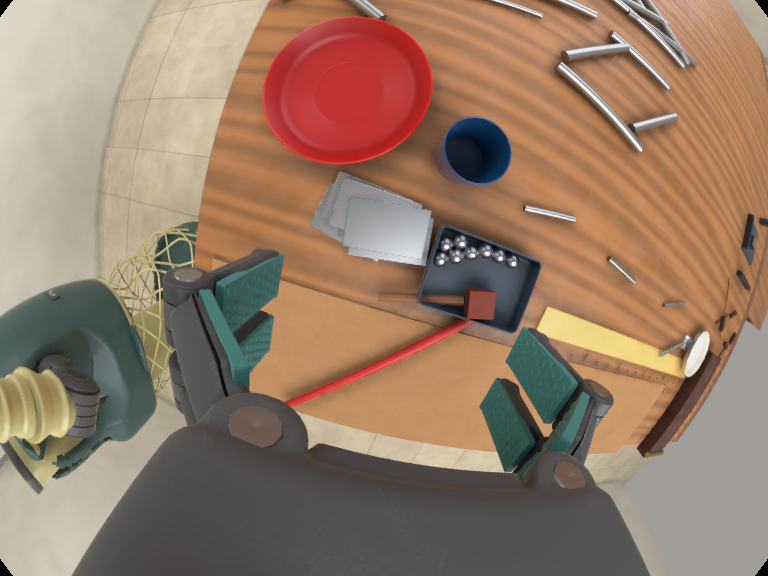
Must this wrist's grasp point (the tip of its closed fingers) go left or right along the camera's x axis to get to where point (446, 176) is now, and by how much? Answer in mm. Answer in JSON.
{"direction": "right", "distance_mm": 88}

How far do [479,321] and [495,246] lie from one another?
0.415 feet

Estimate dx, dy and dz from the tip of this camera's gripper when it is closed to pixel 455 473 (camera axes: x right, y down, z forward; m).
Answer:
(0.008, 0.007, -0.087)

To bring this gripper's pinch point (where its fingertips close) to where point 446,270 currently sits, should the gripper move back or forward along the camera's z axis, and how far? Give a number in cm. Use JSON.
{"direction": "forward", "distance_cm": 33.2}

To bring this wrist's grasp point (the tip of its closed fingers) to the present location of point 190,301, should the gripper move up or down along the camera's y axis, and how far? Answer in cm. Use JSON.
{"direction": "up", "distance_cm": 2.1}

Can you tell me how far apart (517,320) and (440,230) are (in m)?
0.20

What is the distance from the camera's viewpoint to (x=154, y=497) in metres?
0.02

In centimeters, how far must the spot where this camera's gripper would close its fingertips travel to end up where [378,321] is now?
37.3

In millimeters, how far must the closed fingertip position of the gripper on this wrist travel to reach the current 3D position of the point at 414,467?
87

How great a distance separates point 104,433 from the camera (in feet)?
1.36

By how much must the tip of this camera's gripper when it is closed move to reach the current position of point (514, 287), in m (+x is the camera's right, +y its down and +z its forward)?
(0.222, -0.025, 0.329)

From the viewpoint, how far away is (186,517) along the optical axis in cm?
1.7

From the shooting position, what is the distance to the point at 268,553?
0.02m

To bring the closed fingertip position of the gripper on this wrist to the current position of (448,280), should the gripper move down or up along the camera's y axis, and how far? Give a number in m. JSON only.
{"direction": "up", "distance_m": 0.037}

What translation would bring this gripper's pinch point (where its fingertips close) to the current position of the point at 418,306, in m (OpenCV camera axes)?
(0.056, 0.008, 0.367)

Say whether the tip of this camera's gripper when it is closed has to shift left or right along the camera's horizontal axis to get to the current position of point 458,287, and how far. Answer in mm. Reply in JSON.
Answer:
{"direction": "right", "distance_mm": 120}

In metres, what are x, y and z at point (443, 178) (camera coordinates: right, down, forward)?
(0.095, -0.175, 0.424)

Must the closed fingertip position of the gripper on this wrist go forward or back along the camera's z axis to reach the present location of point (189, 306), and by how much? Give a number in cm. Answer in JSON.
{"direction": "back", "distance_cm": 6.6}

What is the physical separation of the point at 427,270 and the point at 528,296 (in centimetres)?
17.7

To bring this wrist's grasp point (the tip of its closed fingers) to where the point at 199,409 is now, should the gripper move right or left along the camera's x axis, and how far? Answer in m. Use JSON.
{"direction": "left", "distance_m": 0.037}
